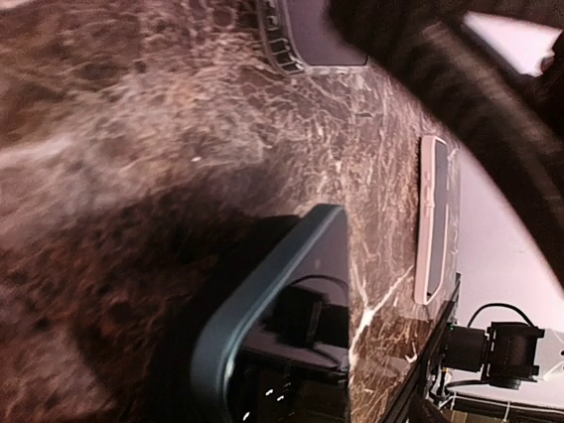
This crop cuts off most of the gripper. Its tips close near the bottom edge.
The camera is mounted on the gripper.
**Question:** Tell me the up/down offset of the phone at <433, 153> relative to the end effector's line of sight in the wrist image. Answer in cm. Format: JSON Count up as positive.
**Answer:** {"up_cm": 4.6}

**Question:** What lateral correction lines the TCP up with the phone at <433, 153>, in cm? Format: JSON Count right as positive.
**Answer:** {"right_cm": 9.8}

**Question:** How far should the end effector advance along its axis to be level with the phone at <433, 153>, in cm? Format: JSON
**Answer:** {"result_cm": 20.6}

